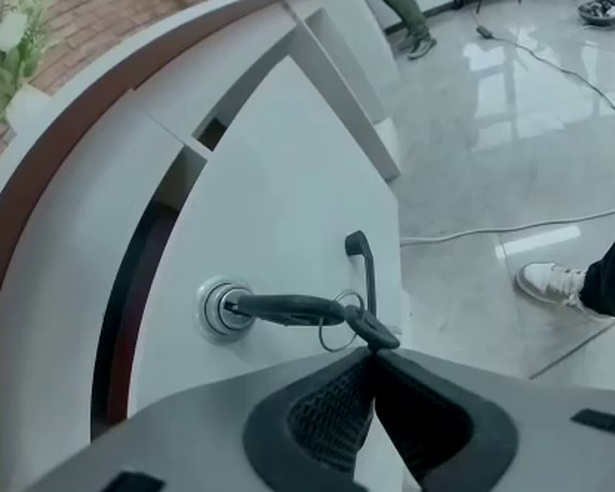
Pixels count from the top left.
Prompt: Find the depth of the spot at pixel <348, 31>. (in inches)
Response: 39.0 inches

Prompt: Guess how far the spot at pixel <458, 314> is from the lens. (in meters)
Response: 0.507 meters

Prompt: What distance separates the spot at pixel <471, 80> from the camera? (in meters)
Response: 0.765 meters

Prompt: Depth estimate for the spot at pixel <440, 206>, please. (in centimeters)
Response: 66.0 centimeters

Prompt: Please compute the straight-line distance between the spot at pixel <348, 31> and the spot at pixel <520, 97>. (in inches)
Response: 40.0 inches

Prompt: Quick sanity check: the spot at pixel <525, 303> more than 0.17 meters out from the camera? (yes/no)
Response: Yes

